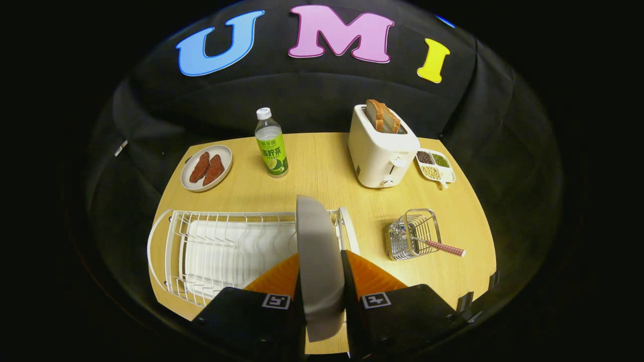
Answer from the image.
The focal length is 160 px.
Now find how far the dish rack near (221,251) is from the spoon near (443,247). Measure in cm. Tell me briefly.
Looks like 42.7 centimetres.
Now find how far the point at (410,138) is from the point at (364,246). Measure in cm. Tell me briefly.
Looks like 28.8 centimetres.
Now find how far the point at (421,105) is from the point at (278,109). Measure in cm. Tell me briefly.
Looks like 62.4 centimetres.
Now find how far the point at (240,243) is from the point at (325,83). Measure in cm. Tell me briefly.
Looks like 58.1 centimetres.
